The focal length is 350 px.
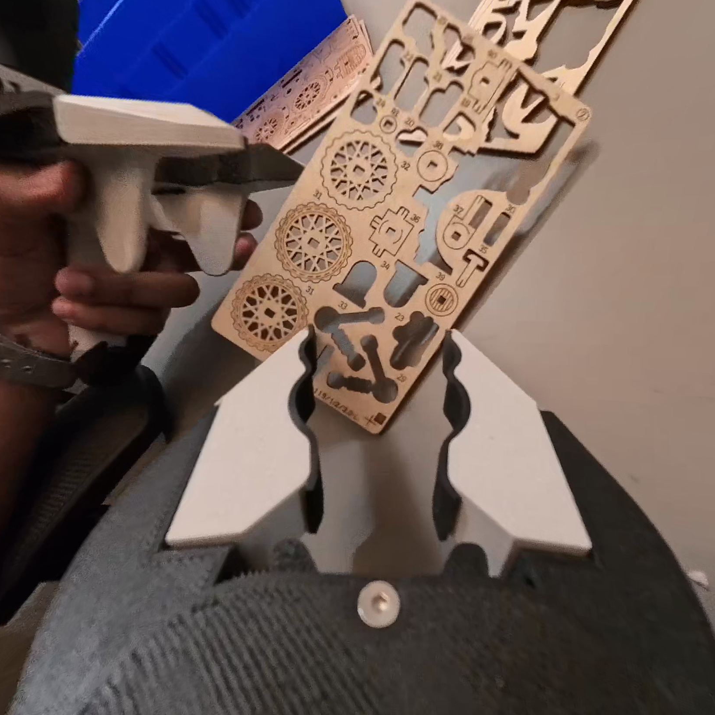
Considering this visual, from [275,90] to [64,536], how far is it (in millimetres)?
370

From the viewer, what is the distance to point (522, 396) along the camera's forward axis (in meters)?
0.09

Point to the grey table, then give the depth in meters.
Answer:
(665,305), 0.115 meters

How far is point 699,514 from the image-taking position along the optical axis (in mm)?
94

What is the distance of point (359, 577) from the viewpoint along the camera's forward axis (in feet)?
0.17

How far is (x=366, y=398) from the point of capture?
157 mm

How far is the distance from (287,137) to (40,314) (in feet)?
0.66

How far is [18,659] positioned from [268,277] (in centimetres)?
24.2

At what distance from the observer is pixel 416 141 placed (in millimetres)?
199

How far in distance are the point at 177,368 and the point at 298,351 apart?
0.615 ft

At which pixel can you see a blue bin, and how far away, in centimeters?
(198, 20), 26.8 centimeters

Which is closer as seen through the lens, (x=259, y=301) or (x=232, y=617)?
(x=232, y=617)

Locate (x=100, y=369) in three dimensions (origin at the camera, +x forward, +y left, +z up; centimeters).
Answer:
(21.4, 14.7, -0.7)

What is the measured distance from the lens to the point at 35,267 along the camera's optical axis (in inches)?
7.19

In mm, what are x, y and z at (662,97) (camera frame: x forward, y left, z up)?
(138, -127, 108)

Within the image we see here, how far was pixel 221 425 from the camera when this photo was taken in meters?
0.09

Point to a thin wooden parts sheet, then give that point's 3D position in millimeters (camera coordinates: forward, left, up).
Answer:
(370, 214), at (148, -6, 60)

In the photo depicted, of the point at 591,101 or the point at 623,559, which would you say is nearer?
the point at 623,559

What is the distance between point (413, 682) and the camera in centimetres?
4.2

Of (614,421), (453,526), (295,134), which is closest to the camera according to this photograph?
(453,526)
